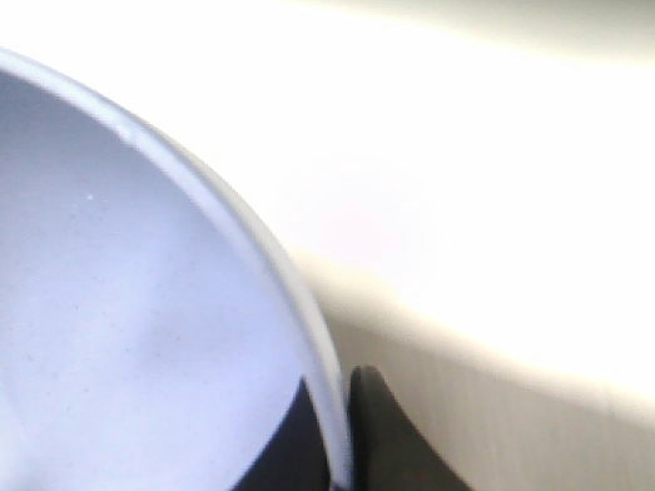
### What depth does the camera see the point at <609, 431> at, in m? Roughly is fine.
About 0.40 m from the camera.

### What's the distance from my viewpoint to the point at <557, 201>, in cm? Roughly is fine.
Estimated at 39 cm.

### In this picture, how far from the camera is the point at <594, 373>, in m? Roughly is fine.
Around 0.43 m.

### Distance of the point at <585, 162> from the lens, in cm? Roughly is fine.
Estimated at 36 cm.

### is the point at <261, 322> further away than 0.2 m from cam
no

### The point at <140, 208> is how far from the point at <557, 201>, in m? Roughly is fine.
About 0.31 m.

